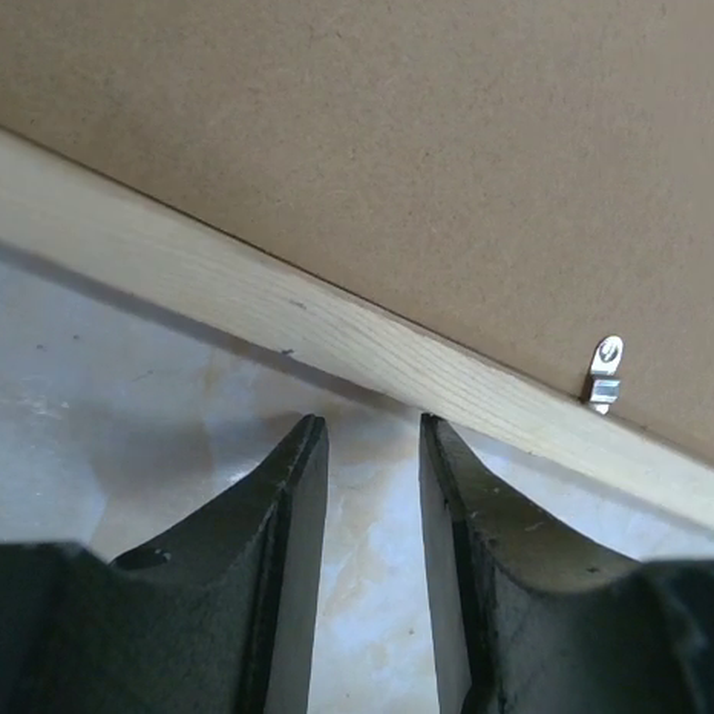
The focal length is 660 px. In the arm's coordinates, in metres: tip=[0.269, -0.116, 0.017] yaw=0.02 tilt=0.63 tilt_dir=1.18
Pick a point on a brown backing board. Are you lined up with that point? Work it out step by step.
Brown backing board: pixel (670, 163)
Spot straight below the gripper: (363, 419)
Gap right in the image ≈ 0.070 m
Gap up in the image ≈ 0.059 m
Image right, in the arm's axes = (cos(yaw), sin(yaw)) = (cos(0.02), sin(0.02)) = (1.000, 0.020)
Image up, in the arm's axes = (-sin(yaw), cos(yaw)) = (-0.020, 1.000)
Move = gap right * image right + gap up * image up = 0.070 * (1.000, 0.020) + 0.059 * (-0.020, 1.000) = (0.069, 0.060) m
New position = tip + move = (0.269, -0.116) + (0.069, 0.060) = (0.338, -0.056) m
Length of the move = sqrt(0.069^2 + 0.060^2) = 0.091 m
Lined up (within 0.02 m)? 0.091 >= 0.02, so no
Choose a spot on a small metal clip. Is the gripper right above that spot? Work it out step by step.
Small metal clip: pixel (602, 383)
Spot straight below the gripper: (363, 419)
Gap right in the image ≈ 0.062 m
Gap up in the image ≈ 0.004 m
Image right, in the arm's axes = (cos(yaw), sin(yaw)) = (cos(0.02), sin(0.02)) = (1.000, 0.020)
Image up, in the arm's axes = (-sin(yaw), cos(yaw)) = (-0.020, 1.000)
Move = gap right * image right + gap up * image up = 0.062 * (1.000, 0.020) + 0.004 * (-0.020, 1.000) = (0.062, 0.005) m
New position = tip + move = (0.269, -0.116) + (0.062, 0.005) = (0.331, -0.111) m
Length of the move = sqrt(0.062^2 + 0.005^2) = 0.062 m
Lined up (within 0.02 m)? 0.062 >= 0.02, so no
